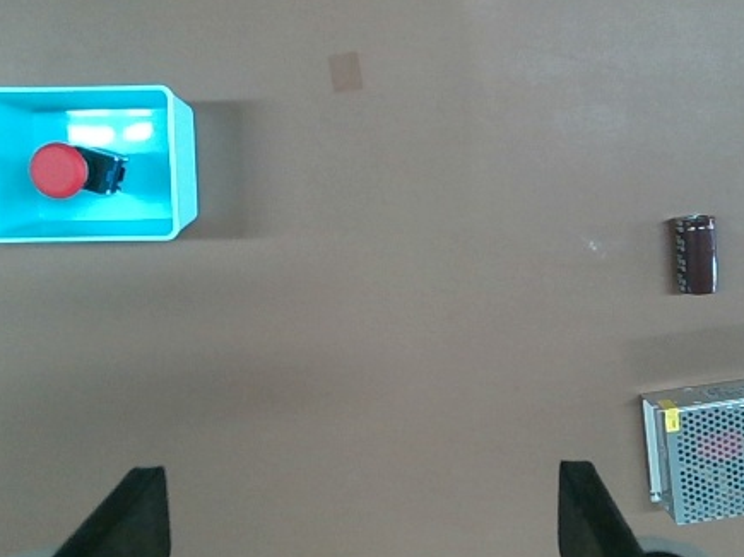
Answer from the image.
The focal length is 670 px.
Is 50 cm more than the distance from the fingertips to the red button? -> Yep.
